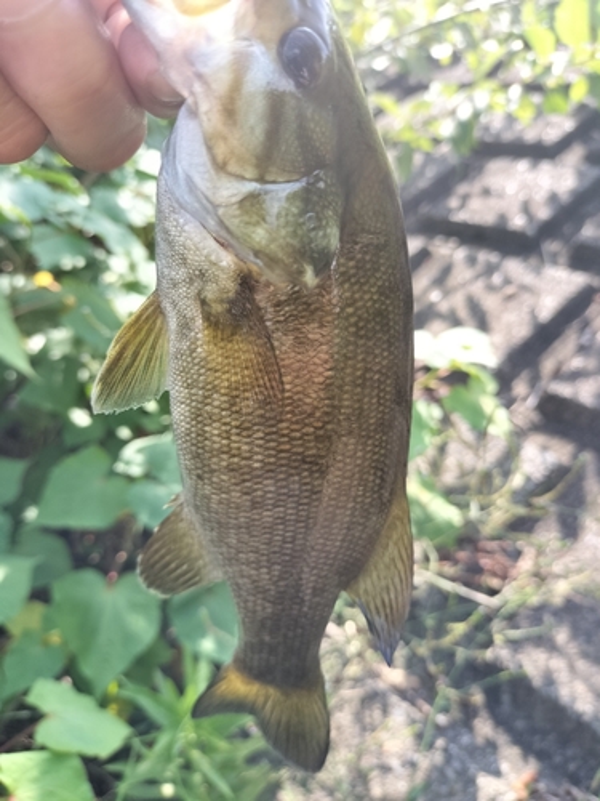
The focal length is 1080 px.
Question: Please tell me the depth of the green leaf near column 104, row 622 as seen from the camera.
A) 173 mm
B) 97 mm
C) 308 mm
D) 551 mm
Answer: D

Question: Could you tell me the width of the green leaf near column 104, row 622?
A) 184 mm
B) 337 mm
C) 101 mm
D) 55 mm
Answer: D

